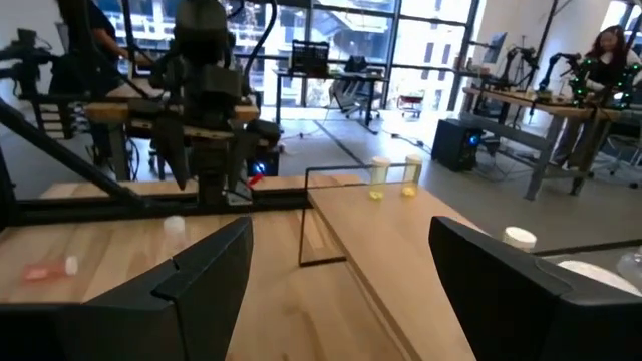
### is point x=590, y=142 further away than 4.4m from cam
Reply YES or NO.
NO

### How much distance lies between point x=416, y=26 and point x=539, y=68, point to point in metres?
around 2.04m

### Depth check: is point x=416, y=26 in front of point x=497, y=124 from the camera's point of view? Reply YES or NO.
NO

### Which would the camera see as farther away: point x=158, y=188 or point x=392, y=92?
point x=392, y=92

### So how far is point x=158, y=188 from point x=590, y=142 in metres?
around 3.61m

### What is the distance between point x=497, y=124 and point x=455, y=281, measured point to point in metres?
around 3.64m

